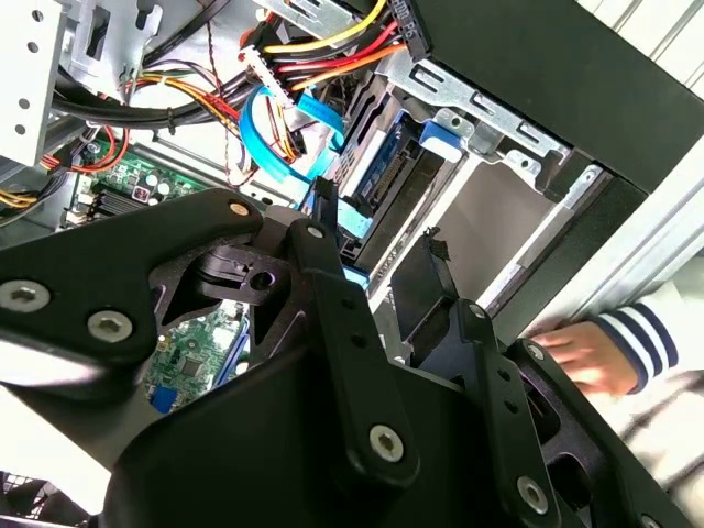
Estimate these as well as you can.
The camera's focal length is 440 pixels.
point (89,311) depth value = 6.4 cm
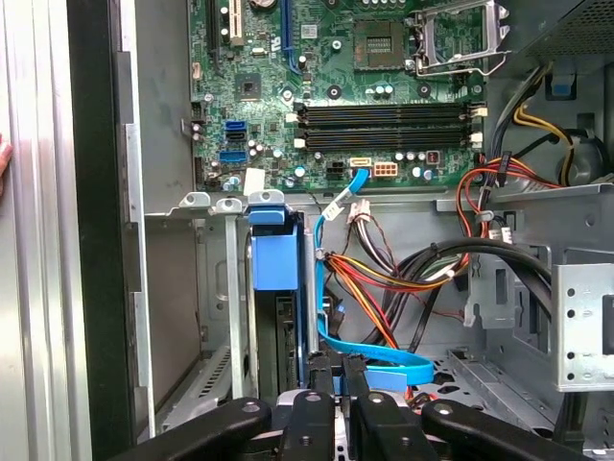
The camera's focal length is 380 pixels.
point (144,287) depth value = 17.4 cm
